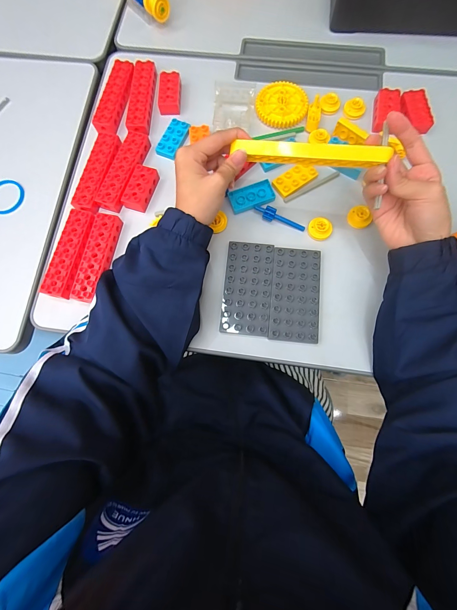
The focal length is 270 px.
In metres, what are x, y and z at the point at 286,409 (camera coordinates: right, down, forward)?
(0.094, 0.170, 0.440)

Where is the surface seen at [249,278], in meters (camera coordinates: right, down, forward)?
(0.028, -0.036, 0.360)

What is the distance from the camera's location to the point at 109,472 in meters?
0.269

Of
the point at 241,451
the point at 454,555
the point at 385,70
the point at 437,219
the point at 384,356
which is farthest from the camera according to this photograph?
the point at 385,70

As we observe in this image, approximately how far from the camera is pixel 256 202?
1.281ft

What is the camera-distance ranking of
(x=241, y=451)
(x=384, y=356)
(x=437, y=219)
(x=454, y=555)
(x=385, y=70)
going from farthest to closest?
(x=385, y=70) → (x=241, y=451) → (x=384, y=356) → (x=437, y=219) → (x=454, y=555)

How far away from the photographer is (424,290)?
28.5cm

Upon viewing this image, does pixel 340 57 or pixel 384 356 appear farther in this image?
pixel 340 57

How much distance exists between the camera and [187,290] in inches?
12.21

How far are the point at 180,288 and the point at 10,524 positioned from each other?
9.16 inches

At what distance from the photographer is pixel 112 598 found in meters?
0.183

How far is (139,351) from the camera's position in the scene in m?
0.300

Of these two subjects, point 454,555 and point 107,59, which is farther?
point 107,59

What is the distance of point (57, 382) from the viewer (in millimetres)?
277

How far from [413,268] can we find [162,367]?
315mm

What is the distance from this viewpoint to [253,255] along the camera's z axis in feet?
1.204

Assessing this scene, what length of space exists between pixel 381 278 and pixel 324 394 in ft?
0.818

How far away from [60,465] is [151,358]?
12.6cm

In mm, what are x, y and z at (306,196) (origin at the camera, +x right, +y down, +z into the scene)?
(115, -160, 399)

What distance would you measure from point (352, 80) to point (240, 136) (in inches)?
12.32

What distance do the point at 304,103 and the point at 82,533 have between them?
1.936ft

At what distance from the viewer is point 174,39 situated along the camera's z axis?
19.73 inches

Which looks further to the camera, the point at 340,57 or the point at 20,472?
the point at 340,57
